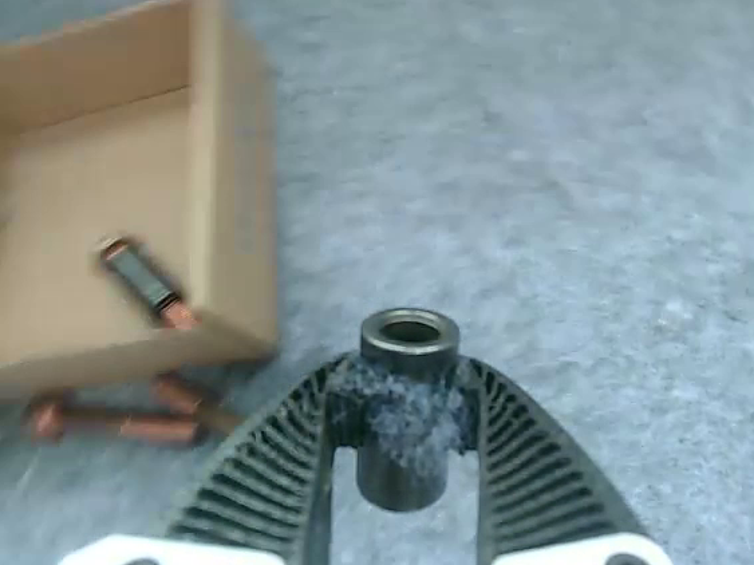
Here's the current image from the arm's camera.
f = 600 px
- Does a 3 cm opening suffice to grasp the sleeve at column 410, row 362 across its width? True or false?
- True
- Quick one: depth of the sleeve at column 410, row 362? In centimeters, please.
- 10.5 cm
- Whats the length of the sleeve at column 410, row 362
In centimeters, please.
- 3.7 cm
